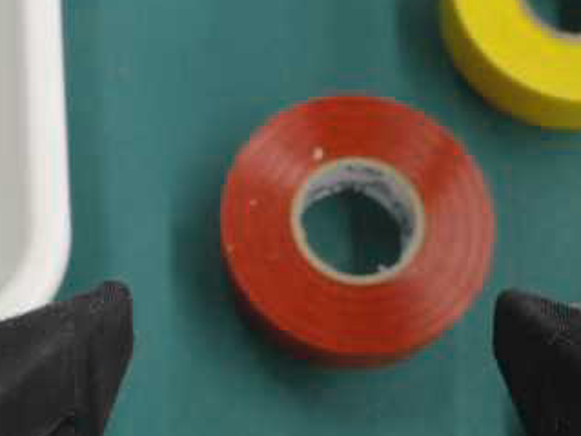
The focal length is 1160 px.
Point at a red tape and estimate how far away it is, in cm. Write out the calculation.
Pixel: (377, 148)
Edges: (258, 131), (450, 323)
Apparent span = sqrt((450 - 258)^2 + (323 - 131)^2) = 272 px
Actual span: about 7.3 cm
Distance from the camera = focal length * actual span / apparent span = 1160 * 7.3 / 272 = 31.1 cm
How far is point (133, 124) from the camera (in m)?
0.332
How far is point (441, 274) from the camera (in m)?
0.307
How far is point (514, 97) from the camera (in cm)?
33.6
